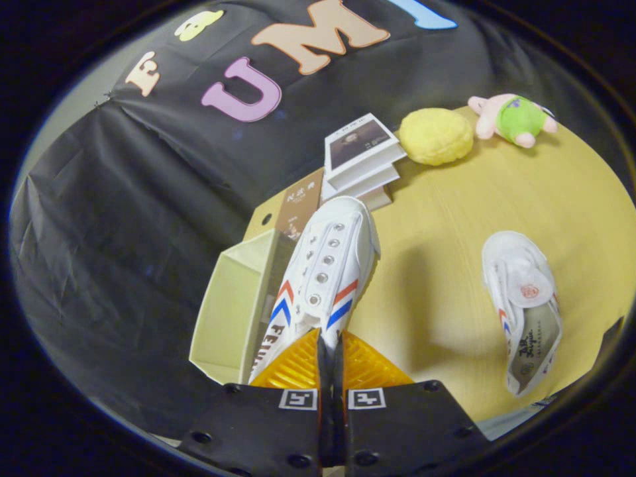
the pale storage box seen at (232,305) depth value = 16 in
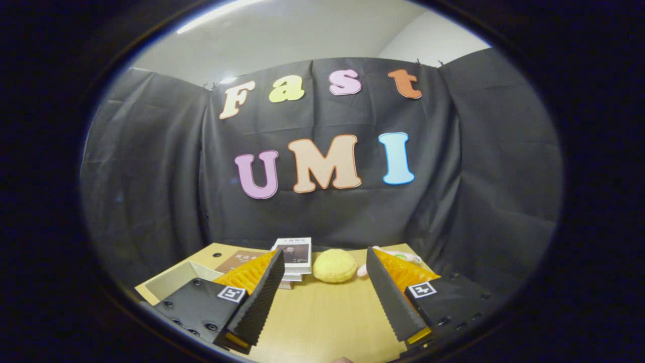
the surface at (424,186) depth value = 30 in
